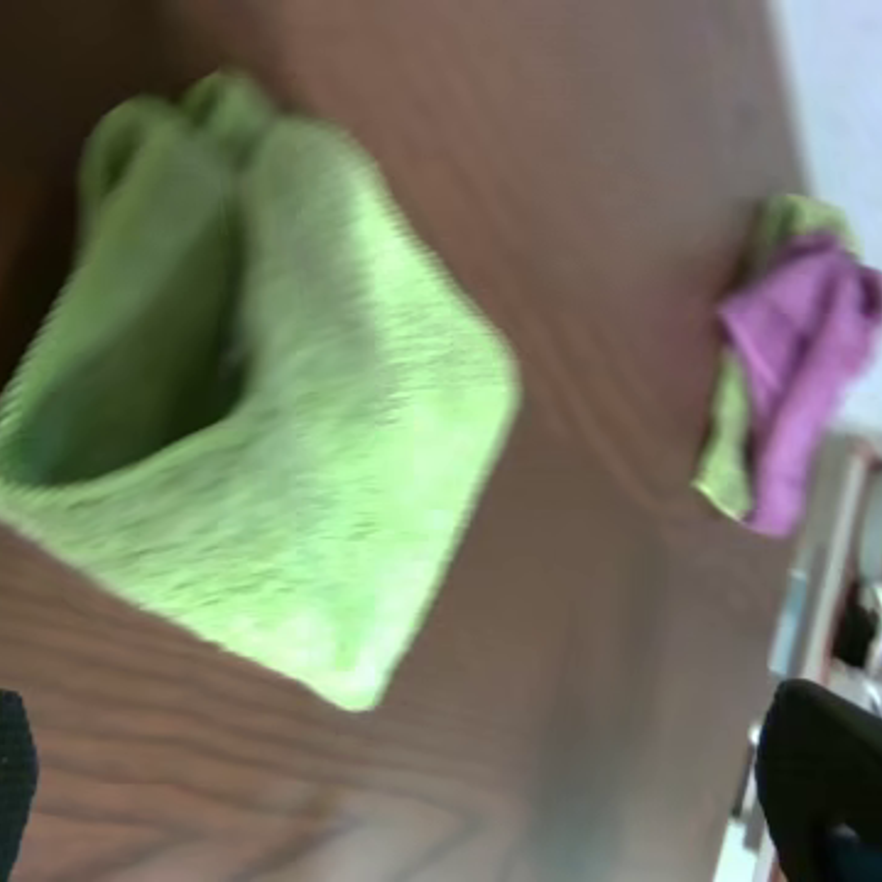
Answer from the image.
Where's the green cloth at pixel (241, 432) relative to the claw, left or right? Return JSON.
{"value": "left"}
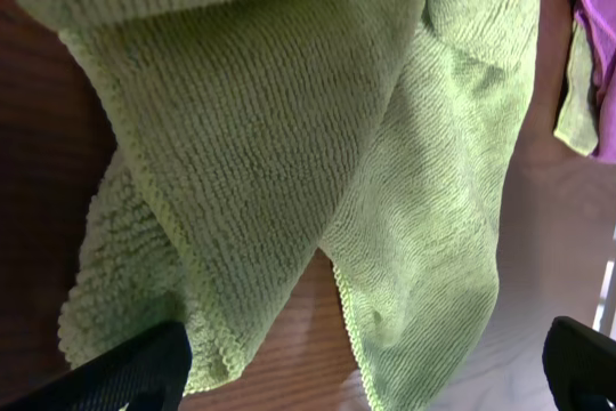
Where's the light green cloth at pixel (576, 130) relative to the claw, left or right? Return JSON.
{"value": "right"}
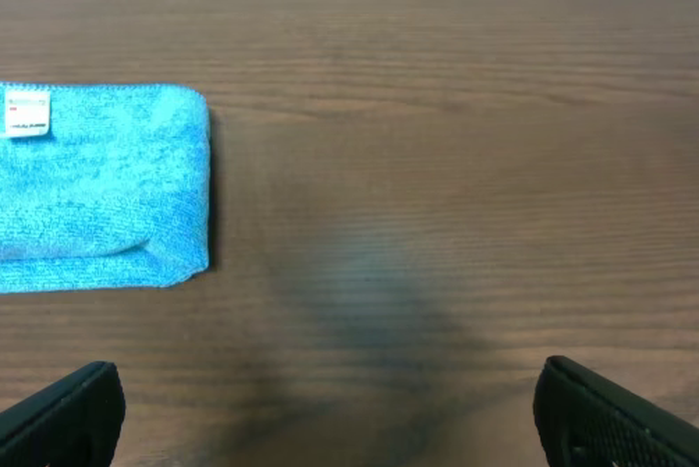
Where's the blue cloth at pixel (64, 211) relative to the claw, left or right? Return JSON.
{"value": "left"}
